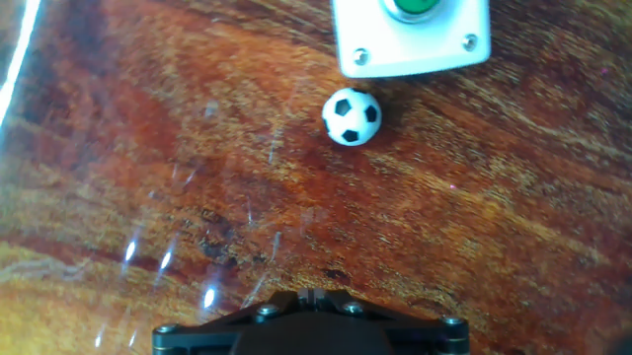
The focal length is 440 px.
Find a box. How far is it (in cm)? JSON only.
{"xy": [410, 39], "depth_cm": 21.0}
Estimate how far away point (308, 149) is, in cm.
29.9
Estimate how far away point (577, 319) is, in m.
0.324
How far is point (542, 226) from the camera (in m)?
0.308
